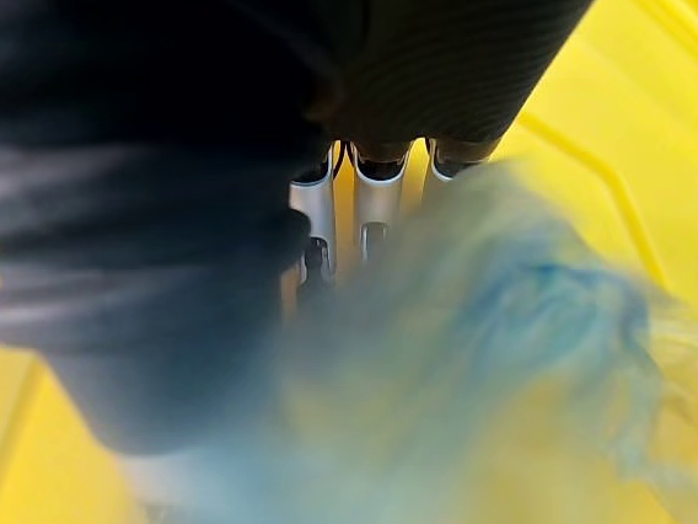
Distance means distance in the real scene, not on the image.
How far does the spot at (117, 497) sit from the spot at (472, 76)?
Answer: ~0.145 metres.
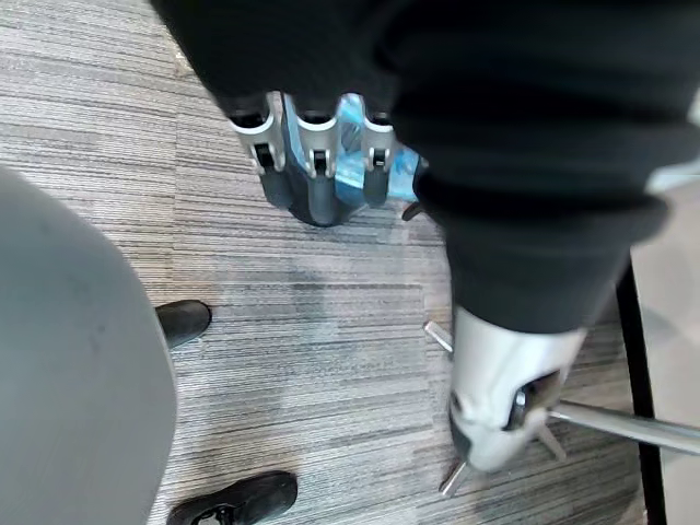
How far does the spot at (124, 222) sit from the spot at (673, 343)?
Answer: ~1.183 metres.
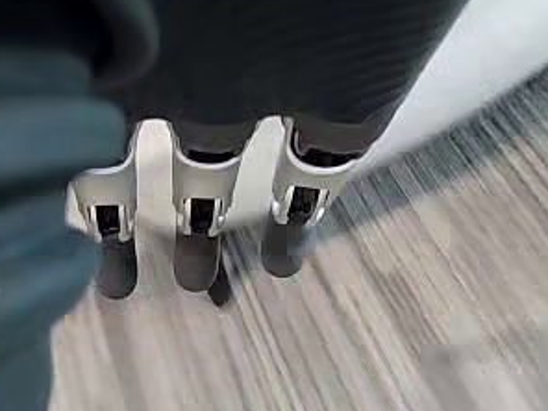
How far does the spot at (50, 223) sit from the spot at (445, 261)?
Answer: ~0.607 metres.
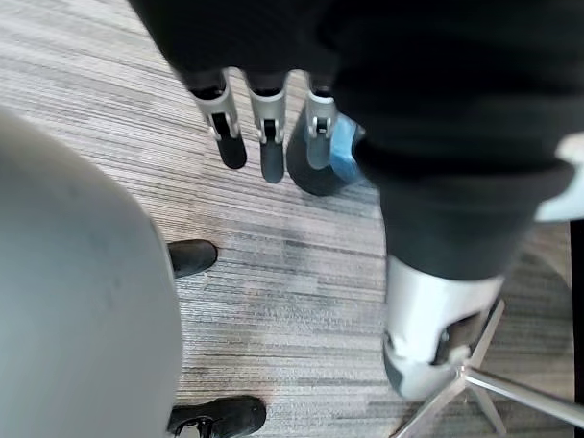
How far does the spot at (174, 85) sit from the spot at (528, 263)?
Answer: ~1.013 metres.
